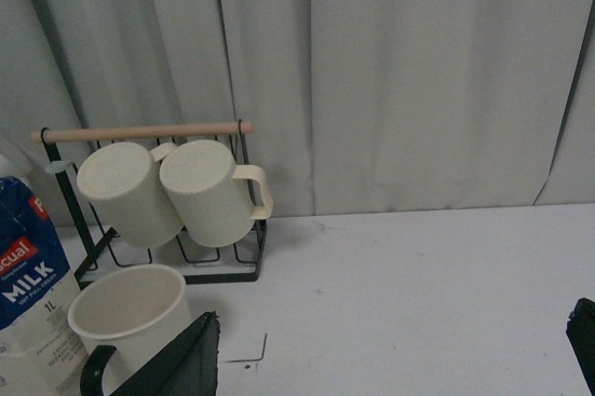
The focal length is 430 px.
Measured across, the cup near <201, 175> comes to 96 mm.
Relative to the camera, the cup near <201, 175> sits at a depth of 430 mm.
